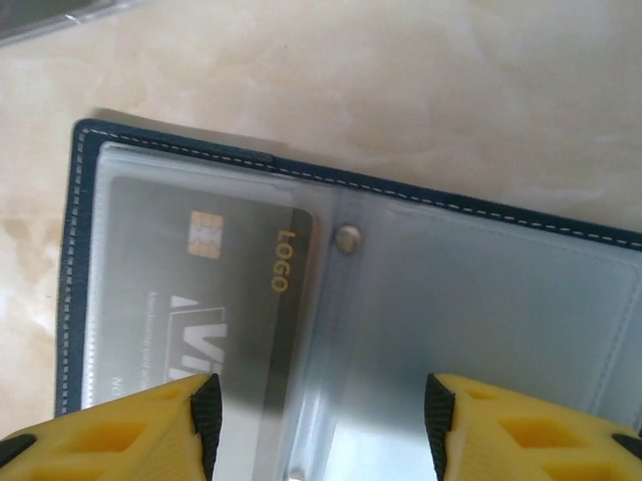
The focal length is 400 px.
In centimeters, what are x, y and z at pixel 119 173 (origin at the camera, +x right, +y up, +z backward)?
(-5.2, 1.8, -10.1)

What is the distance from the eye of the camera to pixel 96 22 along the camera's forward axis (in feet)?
0.348

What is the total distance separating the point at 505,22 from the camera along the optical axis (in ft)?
0.286

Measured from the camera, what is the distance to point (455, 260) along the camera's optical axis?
0.306 ft

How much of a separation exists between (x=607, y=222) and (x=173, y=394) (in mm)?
102

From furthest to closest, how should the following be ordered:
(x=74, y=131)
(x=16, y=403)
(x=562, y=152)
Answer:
(x=16, y=403)
(x=74, y=131)
(x=562, y=152)

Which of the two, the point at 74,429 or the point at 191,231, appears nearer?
the point at 74,429

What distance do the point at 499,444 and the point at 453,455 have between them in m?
0.018

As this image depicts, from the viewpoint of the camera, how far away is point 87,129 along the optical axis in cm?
10.9

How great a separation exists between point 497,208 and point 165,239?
0.082 meters

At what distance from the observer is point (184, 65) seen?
0.339 feet

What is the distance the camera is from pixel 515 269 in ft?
0.301

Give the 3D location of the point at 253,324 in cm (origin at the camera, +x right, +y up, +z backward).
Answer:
(-1.7, -2.0, -9.9)

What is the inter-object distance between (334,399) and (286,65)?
0.084 m

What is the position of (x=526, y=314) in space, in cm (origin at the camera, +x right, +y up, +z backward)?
(4.8, -1.6, -9.3)

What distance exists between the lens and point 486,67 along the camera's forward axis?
0.089 metres

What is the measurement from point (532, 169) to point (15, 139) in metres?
0.144

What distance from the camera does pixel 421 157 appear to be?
95 mm

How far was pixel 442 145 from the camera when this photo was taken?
94 millimetres

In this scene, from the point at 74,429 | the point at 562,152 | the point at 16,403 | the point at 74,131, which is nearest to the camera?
the point at 74,429

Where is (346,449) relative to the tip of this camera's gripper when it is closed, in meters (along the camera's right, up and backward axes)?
(0.006, -0.017, -0.007)

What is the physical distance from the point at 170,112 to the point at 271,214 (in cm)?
4.3

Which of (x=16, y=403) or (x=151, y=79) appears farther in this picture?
(x=16, y=403)

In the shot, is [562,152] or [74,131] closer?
[562,152]

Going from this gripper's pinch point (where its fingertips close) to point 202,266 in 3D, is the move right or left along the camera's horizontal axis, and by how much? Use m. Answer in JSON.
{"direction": "left", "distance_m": 0.031}

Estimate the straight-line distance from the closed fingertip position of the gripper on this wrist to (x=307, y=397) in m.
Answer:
0.008

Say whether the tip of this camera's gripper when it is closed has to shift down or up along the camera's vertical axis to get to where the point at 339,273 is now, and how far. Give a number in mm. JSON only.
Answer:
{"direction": "up", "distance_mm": 29}
